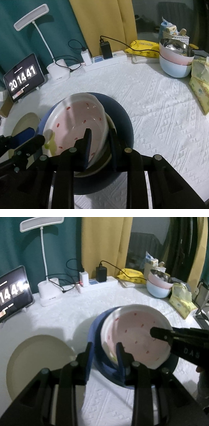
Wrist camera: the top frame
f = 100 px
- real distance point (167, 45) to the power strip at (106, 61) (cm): 24.2
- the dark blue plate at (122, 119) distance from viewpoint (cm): 12.9
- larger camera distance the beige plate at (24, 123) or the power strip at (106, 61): power strip
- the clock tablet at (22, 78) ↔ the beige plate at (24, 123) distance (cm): 27.0
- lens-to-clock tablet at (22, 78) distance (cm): 35.9
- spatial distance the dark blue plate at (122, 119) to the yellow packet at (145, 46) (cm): 32.4
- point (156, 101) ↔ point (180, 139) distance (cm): 11.1
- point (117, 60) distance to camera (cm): 36.5
